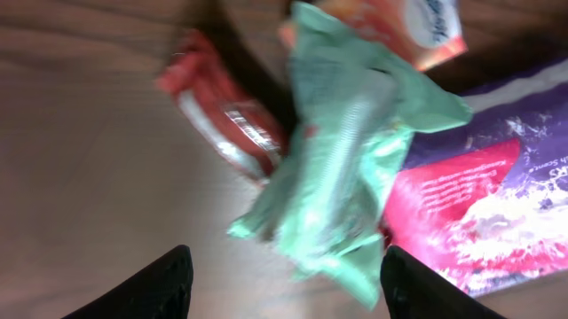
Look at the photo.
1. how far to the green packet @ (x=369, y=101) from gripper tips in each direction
31 mm to the right, then 46 mm up, then 31 mm forward.
